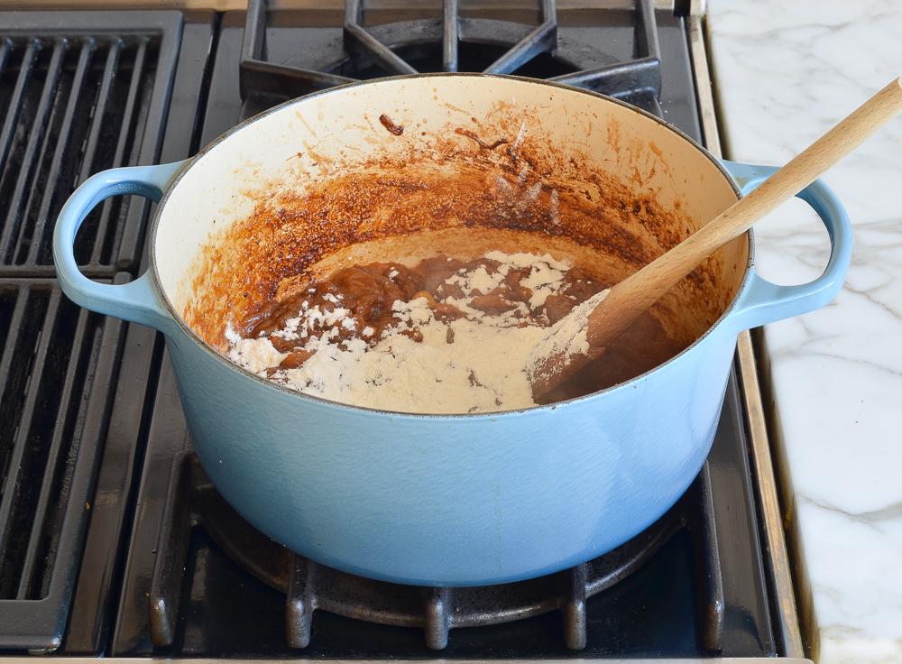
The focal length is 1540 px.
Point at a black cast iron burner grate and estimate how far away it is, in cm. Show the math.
Position in the image: (409, 597)
Edges: (157, 566), (721, 588)
Apparent size = √((721 - 157)² + (588 - 566)²) = 564 px
Actual size ≈ 26.7 cm
Distance = focal length · actual size / apparent size = 1540 · 26.7 / 564 = 72.9 cm
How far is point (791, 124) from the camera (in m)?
0.99
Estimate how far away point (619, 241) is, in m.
0.90
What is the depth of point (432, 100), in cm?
85.3
